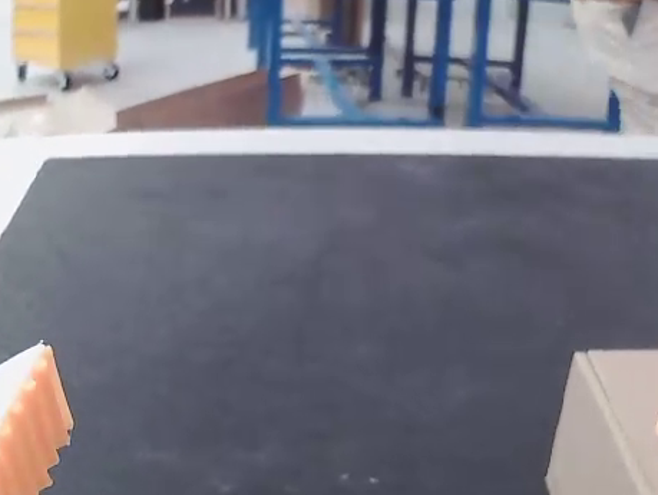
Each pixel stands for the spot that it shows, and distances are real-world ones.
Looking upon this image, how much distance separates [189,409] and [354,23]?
5.608 metres

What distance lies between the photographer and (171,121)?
313.3cm

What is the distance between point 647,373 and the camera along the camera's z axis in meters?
0.374

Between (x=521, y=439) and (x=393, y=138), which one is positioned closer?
(x=521, y=439)

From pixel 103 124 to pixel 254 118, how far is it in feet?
3.929

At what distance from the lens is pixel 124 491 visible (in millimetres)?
407

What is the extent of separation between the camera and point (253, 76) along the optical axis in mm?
3520

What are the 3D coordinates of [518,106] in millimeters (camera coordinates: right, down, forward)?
(980, -731, 3984)

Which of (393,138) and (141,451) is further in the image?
(393,138)

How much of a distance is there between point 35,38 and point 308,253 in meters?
5.142

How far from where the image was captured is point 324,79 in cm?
447.7

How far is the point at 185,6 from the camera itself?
26.751 ft

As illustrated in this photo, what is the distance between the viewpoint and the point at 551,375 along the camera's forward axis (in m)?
0.536

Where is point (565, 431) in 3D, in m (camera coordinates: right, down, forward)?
(0.124, 0.097, 0.393)

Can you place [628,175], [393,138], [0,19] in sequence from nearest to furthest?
[628,175] < [393,138] < [0,19]

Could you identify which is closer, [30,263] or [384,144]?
[30,263]

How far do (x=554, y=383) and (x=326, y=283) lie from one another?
216 millimetres

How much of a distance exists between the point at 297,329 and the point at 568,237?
333 mm

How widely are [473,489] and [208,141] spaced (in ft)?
2.301

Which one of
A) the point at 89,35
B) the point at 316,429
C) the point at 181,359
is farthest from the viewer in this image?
the point at 89,35

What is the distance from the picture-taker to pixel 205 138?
3.384 ft

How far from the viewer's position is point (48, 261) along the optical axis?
0.669 m

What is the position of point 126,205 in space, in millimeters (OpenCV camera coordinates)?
(-211, -43, 799)
